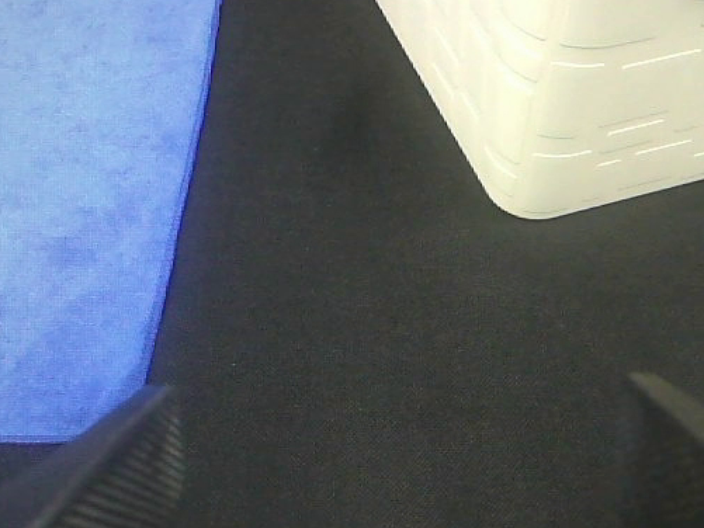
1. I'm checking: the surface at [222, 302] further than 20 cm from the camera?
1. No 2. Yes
2
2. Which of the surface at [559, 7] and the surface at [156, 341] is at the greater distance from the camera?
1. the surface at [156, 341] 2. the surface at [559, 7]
1
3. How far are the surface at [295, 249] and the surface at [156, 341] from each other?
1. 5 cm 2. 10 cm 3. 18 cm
2
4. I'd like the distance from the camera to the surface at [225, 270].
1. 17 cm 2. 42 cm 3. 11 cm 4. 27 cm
2
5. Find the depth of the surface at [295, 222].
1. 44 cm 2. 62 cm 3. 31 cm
1
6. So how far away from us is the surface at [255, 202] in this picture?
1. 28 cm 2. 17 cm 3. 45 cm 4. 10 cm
3
